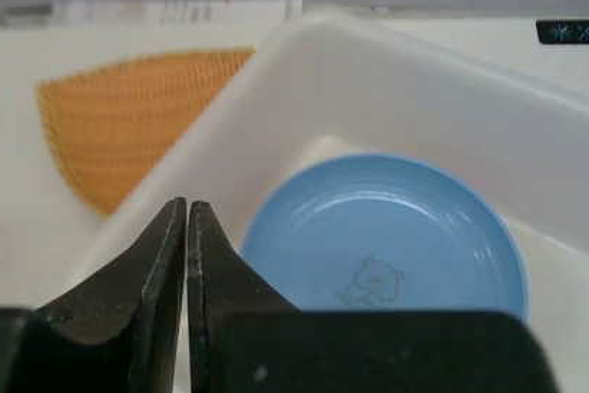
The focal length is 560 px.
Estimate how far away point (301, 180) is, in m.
0.435
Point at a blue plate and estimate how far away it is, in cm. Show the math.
Position in the image: (384, 245)
Edge pixels: (249, 227), (514, 240)
Size in the image = √((514 − 249)² + (240 − 227)²) = 265 px
Real size ≈ 18.6 cm
Depth = focal length × real size ÷ size in the image = 560 × 18.6 ÷ 265 = 39.3 cm
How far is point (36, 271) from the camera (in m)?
0.506
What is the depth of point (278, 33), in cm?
44.1
